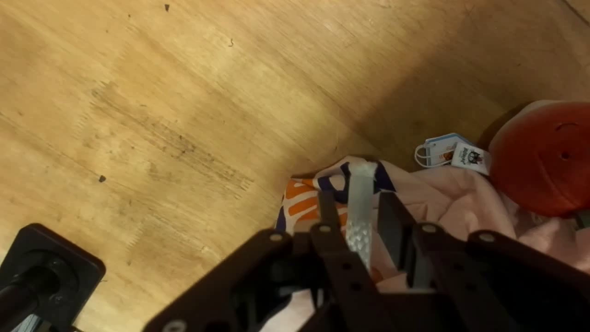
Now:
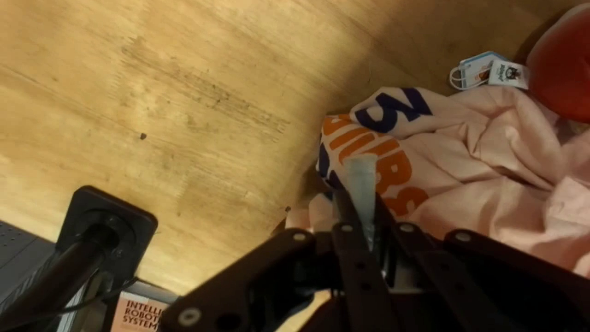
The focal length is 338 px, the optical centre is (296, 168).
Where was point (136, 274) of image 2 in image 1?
[74, 324]
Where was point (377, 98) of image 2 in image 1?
[341, 167]
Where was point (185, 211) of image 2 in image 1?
[136, 261]
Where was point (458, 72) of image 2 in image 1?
[423, 149]
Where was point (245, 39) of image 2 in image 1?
[216, 96]
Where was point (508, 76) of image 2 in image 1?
[470, 160]
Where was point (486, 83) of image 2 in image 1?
[449, 163]
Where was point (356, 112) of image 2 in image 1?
[319, 179]
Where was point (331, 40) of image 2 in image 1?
[301, 106]
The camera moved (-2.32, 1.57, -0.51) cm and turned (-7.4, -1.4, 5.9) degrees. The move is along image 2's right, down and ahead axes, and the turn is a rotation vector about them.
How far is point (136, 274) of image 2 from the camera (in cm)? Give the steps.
In image 1: (74, 324)
Lens distortion: small
With the camera's turn undone = (74, 324) rotated by (7.4, 1.4, -5.9) degrees = (111, 292)
Disparity in x = 111 - 136 = -25 px
Pixels from centre = 111 - 296 = -185 px
Depth = (focal length × move right - pixels from centre × move ahead) / disparity = (338 × (-2.32) - (-185) × (-0.51)) / (-25) = (-784.16 - 94.35) / (-25) = -878.51 / (-25) = 35.1 cm
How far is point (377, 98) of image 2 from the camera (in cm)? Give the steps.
In image 1: (341, 167)
Lens distortion: small
With the camera's turn undone = (341, 167) rotated by (7.4, 1.4, -5.9) degrees = (347, 118)
Disparity in x = 347 - 377 = -30 px
Pixels from centre = 347 - 296 = 51 px
Depth = (focal length × move right - pixels from centre × move ahead) / disparity = (338 × (-2.32) - 51 × (-0.51)) / (-30) = (-784.16 - (-26.01)) / (-30) = -758.15 / (-30) = 25.3 cm
